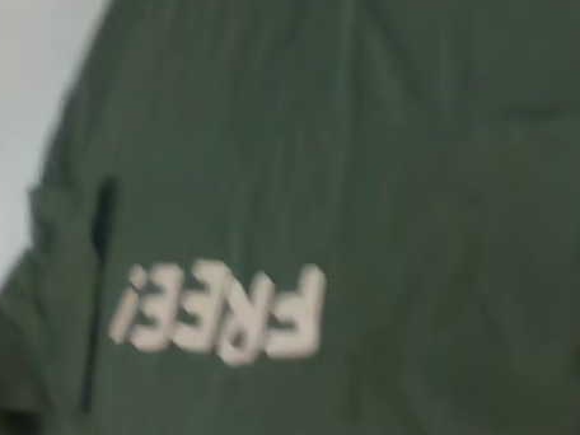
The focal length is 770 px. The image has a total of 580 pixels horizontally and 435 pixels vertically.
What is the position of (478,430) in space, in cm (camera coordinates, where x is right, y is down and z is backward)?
(7.5, 8.4, -30.6)

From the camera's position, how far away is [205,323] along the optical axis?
0.442m

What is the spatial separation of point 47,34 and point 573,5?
553 mm

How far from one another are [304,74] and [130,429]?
0.236 metres

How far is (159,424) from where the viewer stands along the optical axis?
43.7cm

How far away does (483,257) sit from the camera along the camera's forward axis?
0.334m

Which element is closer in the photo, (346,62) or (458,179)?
(458,179)

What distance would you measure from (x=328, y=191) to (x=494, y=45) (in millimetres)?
109

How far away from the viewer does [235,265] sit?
0.443 metres

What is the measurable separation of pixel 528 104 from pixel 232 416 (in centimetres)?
21.2

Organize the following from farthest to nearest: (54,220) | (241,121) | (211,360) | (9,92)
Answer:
(9,92) → (54,220) → (241,121) → (211,360)

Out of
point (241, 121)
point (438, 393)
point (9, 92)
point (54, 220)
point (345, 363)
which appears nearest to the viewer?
point (438, 393)

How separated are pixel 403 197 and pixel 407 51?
0.087m

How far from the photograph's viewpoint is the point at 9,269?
0.642m

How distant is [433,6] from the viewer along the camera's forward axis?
41.4 cm

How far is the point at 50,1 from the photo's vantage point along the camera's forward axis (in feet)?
2.597

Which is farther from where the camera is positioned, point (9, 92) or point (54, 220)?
point (9, 92)

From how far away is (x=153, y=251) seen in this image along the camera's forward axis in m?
0.504

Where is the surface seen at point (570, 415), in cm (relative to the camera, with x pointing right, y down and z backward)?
(10.3, 7.3, -28.4)

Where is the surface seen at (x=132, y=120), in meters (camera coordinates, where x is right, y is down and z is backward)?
(-0.119, -0.074, -0.584)

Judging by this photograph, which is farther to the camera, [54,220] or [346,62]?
[54,220]

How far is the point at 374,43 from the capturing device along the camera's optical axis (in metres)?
0.434

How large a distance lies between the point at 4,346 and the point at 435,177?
36.6 centimetres
